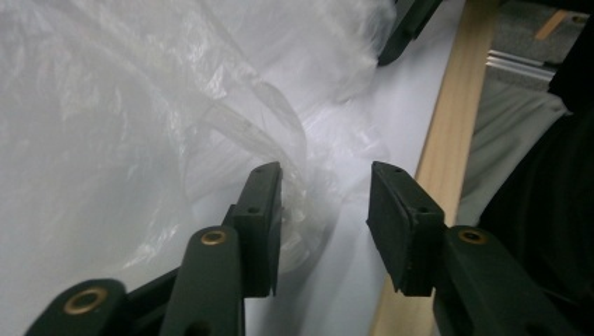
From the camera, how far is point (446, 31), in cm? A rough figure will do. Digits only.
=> 20
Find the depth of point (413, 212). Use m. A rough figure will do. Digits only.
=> 0.07
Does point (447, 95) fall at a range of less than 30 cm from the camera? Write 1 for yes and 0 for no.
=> 1
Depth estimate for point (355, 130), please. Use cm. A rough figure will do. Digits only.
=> 15
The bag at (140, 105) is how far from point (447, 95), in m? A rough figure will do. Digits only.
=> 0.17
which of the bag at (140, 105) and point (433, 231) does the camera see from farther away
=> bag at (140, 105)
